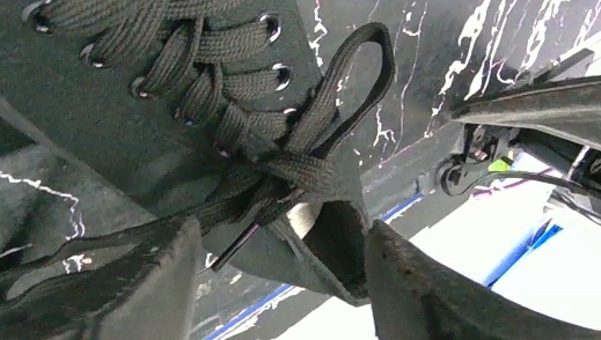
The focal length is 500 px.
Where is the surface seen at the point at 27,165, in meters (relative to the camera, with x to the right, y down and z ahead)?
(-0.090, -0.001, 0.163)

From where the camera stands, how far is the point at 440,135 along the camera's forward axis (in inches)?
14.64

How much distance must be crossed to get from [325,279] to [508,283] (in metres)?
0.705

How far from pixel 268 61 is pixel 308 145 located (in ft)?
0.105

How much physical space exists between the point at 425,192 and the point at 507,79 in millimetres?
110

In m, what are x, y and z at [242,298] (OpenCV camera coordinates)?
(-0.036, 0.080, 0.311)

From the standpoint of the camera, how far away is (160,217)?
0.174 m

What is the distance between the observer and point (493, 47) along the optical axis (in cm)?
34.8

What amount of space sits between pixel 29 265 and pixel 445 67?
25.4 cm

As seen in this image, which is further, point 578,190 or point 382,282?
point 578,190

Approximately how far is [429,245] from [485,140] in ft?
0.417

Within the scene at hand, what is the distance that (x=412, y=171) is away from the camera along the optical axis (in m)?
0.373

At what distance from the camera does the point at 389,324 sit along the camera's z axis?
11.4 centimetres

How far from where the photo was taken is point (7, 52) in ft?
0.355

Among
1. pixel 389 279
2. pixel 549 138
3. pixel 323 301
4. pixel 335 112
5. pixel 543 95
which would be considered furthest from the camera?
pixel 549 138

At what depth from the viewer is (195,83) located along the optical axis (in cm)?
13.2

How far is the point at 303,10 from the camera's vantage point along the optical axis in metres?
0.208

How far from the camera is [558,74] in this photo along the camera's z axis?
45.1 cm

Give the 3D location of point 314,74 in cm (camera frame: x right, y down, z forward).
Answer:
(0.4, -2.9, 15.3)

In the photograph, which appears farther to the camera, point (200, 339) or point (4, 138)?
point (200, 339)

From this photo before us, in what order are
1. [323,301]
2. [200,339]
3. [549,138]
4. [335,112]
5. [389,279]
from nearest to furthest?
[389,279], [335,112], [200,339], [323,301], [549,138]

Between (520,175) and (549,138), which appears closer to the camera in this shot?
(549,138)
